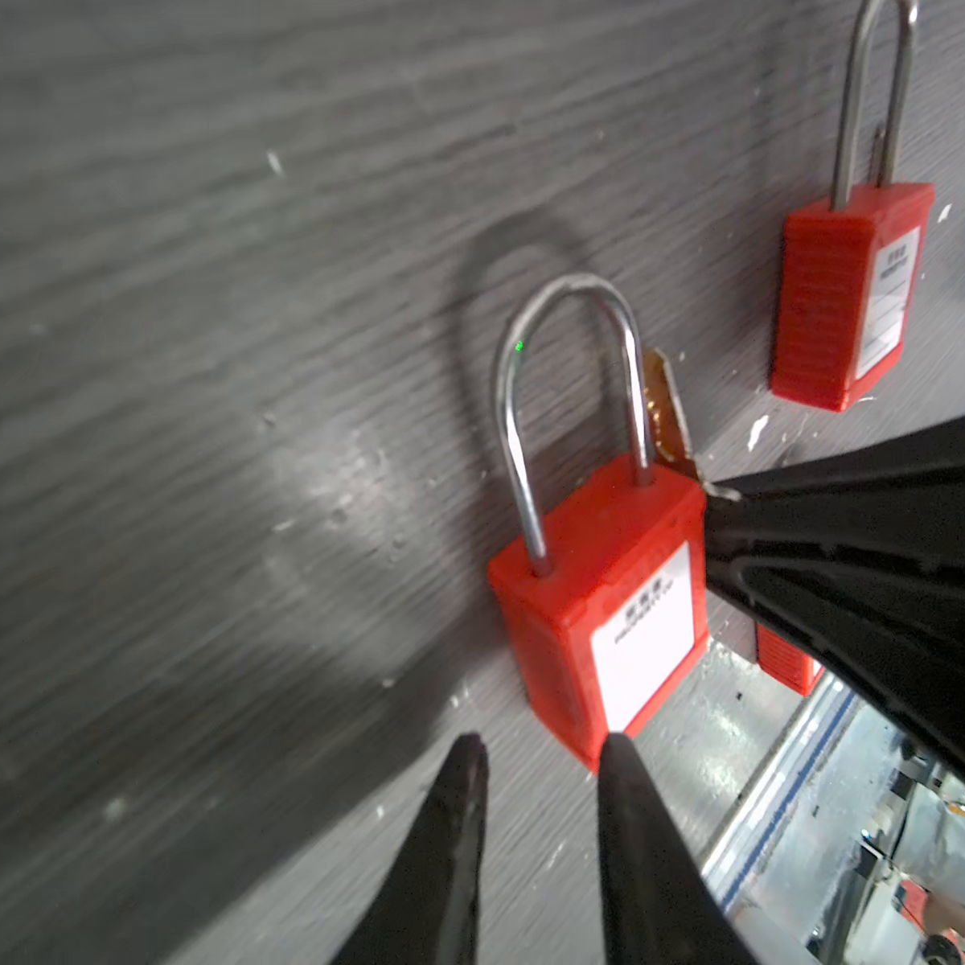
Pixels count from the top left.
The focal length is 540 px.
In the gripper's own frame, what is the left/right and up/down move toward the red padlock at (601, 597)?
right: 0.4 in / up: 1.2 in
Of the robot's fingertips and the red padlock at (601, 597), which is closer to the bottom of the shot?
the robot's fingertips
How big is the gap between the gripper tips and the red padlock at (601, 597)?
1.3 in
